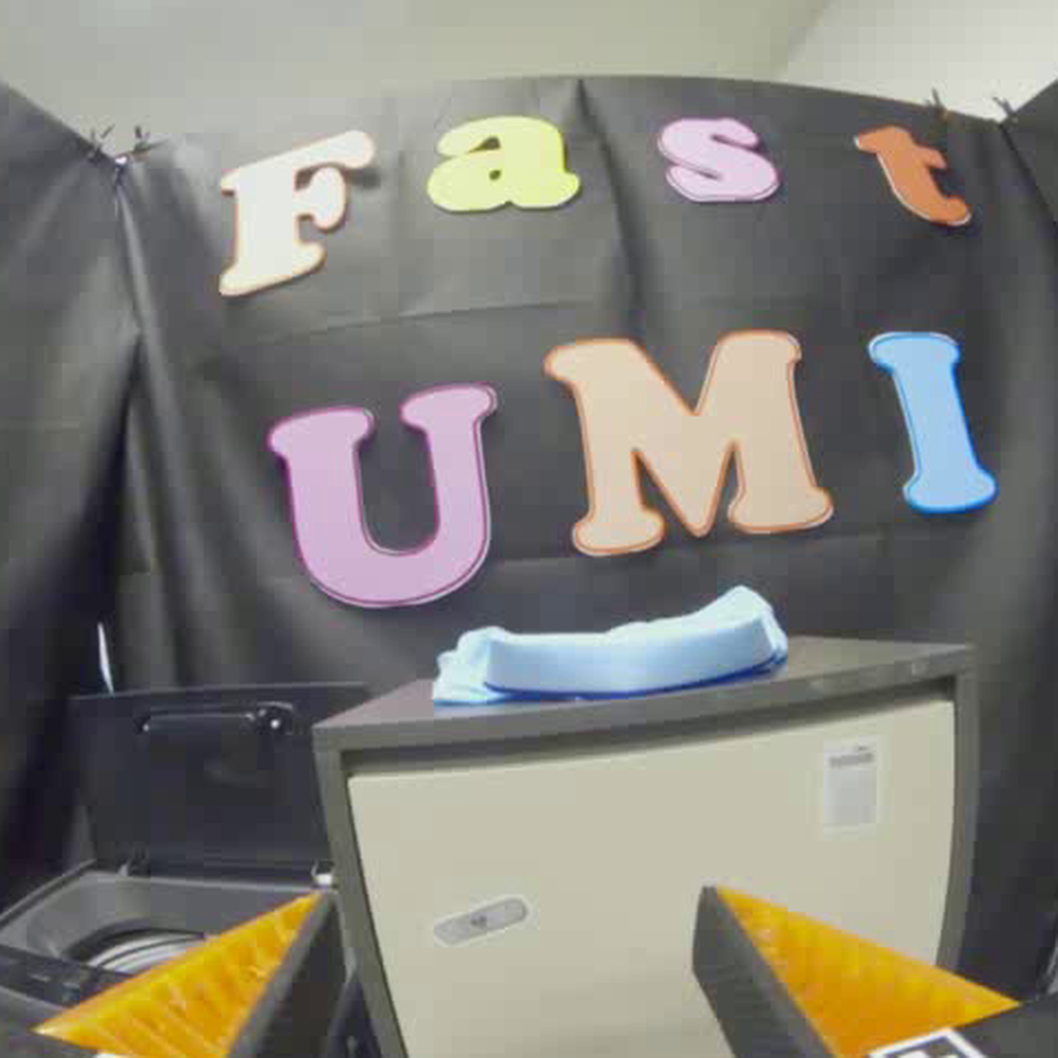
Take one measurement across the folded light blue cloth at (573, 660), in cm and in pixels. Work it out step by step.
Actual span ≈ 21.3 cm
Endpoints: (432, 683), (782, 627)
Apparent span = √((782 − 432)² + (683 − 627)²) = 354 px
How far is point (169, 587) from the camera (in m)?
0.87
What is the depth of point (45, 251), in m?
0.67
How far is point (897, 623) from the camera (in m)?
0.83
